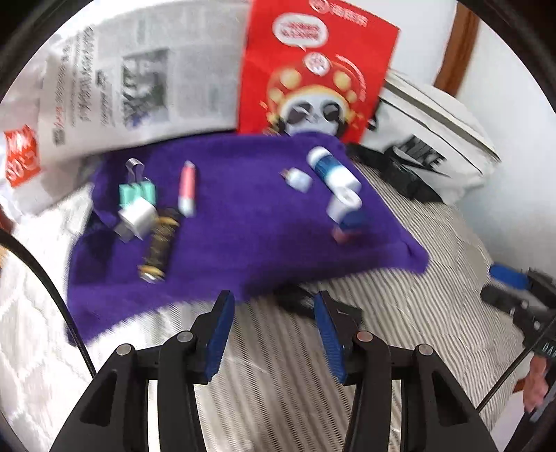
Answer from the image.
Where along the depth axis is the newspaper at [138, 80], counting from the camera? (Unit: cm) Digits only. 16.1
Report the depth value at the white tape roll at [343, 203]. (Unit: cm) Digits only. 21.8
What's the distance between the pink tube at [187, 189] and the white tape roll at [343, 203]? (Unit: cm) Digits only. 16.8
